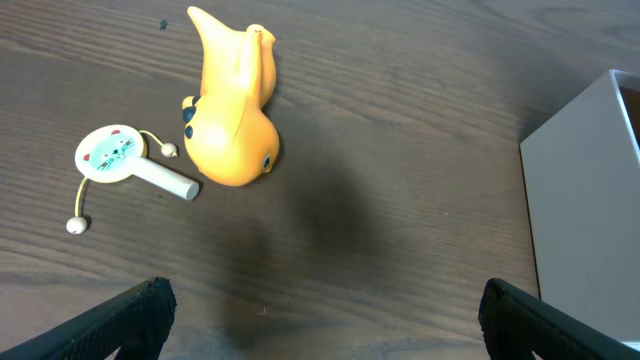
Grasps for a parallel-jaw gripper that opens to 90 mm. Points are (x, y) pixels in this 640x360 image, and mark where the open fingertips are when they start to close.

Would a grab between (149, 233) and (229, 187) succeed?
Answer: No

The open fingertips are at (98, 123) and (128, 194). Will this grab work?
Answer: Yes

